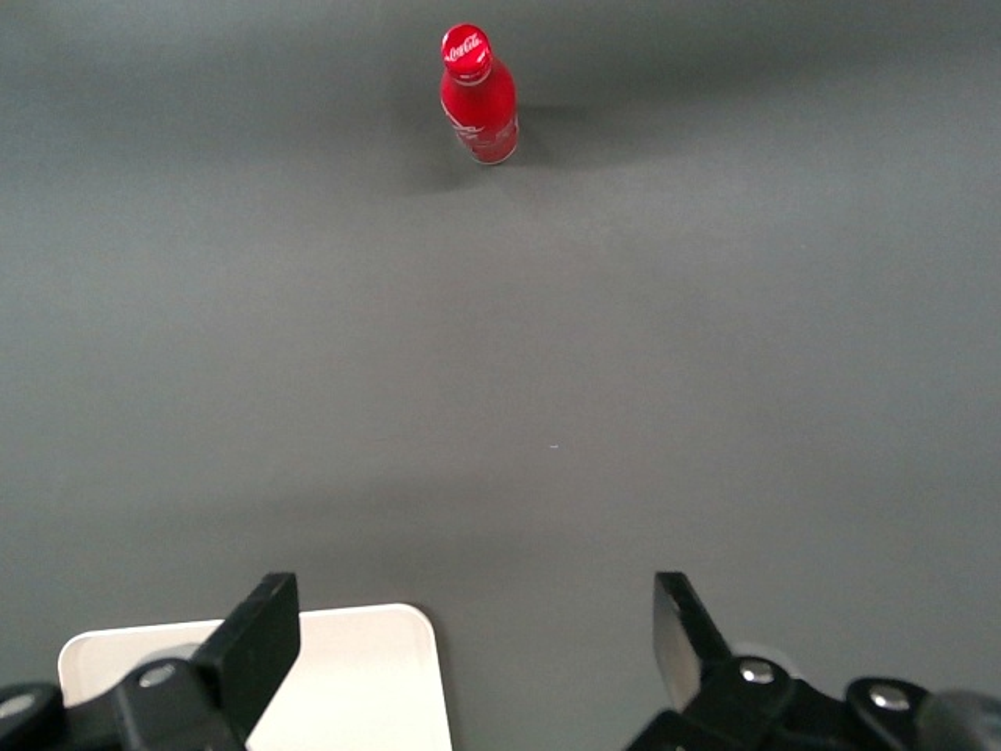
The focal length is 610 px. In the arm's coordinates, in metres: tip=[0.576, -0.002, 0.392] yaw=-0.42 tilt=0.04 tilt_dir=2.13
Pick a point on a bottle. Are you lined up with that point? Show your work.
Bottle: at (477, 85)
Going straight down, the gripper lands at: (512, 389)
Offset right in the image ≈ -0.012 m
Offset up in the image ≈ 0.206 m
Image right, in the arm's axes = (cos(yaw), sin(yaw)) = (cos(-0.42), sin(-0.42)) = (0.913, -0.408)
Image up, in the arm's axes = (-sin(yaw), cos(yaw)) = (0.408, 0.913)
Move = offset right · image right + offset up · image up = -0.012 · (0.913, -0.408) + 0.206 · (0.408, 0.913) = (0.073, 0.193) m
Goal = tip + move = (0.576, -0.002) + (0.073, 0.193) = (0.649, 0.191) m
Length of the move = √(0.073² + 0.193²) = 0.206 m
Lined up (within 0.02 m)? 0.206 ≥ 0.02, so no
